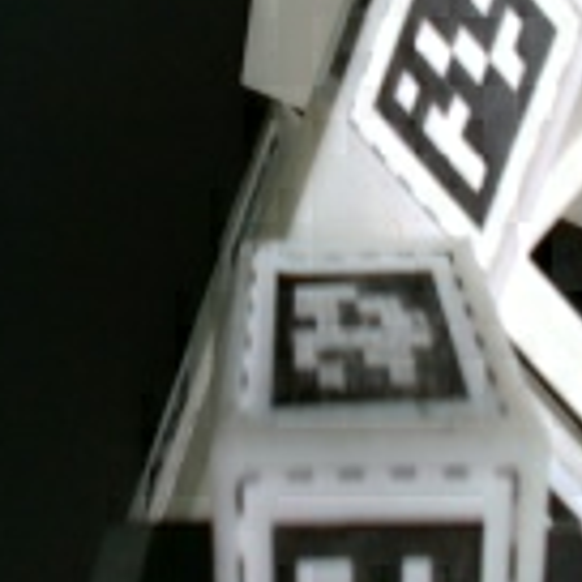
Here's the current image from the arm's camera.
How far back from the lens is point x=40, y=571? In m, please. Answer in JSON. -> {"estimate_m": 0.223}
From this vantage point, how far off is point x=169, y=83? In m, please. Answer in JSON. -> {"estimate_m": 0.197}
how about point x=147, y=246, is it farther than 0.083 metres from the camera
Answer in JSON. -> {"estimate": true}
